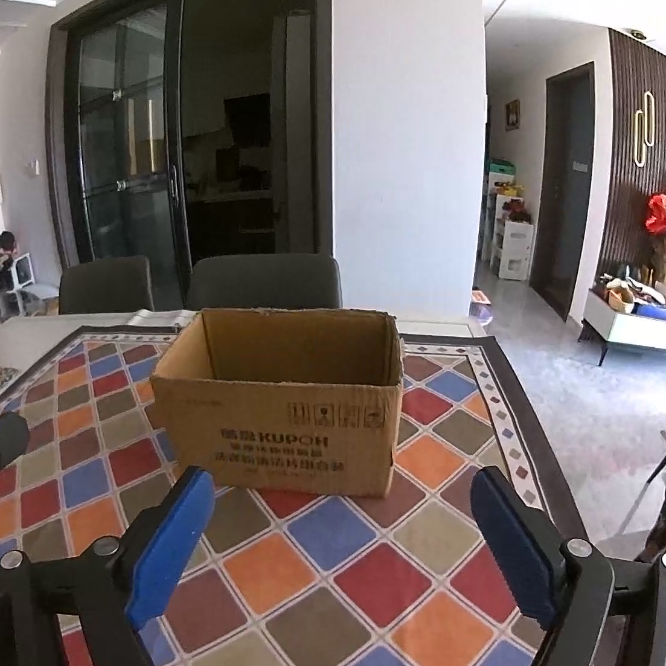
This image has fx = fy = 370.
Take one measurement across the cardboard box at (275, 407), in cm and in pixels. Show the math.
Real size ~ 20.0 cm
Opposite edges: (272, 489), (279, 311)
Size in pixels = sqrt((279 - 272)**2 + (489 - 311)**2) = 178 px
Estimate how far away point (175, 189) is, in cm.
146.7
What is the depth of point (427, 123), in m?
1.17
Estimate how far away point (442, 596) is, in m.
0.27
